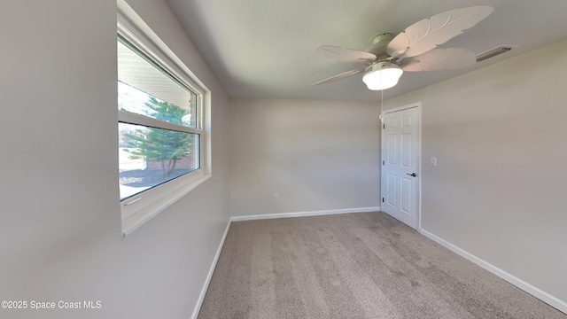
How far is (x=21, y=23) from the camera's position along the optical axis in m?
0.42

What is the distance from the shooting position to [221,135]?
8.65 feet

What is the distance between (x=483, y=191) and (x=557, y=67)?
1.22 meters

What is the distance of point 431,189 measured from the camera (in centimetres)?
267

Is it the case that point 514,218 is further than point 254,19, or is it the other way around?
point 514,218

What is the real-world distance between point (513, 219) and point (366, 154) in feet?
6.82

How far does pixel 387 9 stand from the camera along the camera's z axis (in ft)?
3.76

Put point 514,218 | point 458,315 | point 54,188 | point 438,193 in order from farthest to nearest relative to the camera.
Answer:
1. point 438,193
2. point 514,218
3. point 458,315
4. point 54,188

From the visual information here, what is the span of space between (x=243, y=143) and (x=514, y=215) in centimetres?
339

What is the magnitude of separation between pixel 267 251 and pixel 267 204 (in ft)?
3.69

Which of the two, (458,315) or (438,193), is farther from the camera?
(438,193)

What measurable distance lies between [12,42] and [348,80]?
2.53 m

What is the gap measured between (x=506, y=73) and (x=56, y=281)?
330cm

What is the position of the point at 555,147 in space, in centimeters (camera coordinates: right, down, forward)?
(225, -10, 158)

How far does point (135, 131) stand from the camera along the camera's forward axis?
94 cm

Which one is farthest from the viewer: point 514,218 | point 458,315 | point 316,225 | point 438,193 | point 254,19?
point 316,225

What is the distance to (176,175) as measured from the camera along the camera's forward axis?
145 centimetres

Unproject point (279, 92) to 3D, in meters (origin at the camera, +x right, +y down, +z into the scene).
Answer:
(-0.06, -1.04, 2.98)

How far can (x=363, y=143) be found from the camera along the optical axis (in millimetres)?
3693

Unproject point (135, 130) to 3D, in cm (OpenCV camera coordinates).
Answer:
(-73, -14, 94)

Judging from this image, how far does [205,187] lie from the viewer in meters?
1.86

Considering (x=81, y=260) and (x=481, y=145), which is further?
(x=481, y=145)

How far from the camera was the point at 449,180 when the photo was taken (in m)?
2.44
